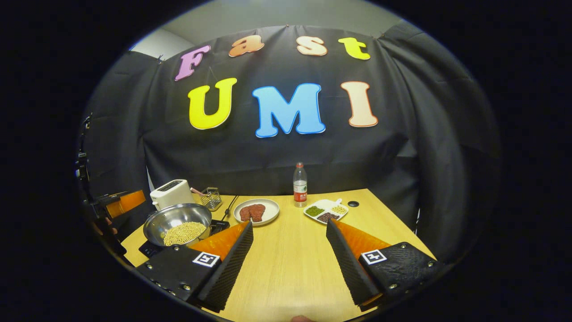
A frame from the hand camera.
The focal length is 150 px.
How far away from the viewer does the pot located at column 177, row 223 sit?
0.374 m
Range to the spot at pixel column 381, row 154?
0.654 m
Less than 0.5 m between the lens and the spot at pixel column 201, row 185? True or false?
false
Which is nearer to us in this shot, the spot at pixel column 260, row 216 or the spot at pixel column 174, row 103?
the spot at pixel column 260, row 216
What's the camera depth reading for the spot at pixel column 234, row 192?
0.783 m
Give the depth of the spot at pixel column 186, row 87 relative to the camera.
0.641 m
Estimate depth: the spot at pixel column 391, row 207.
0.645 m
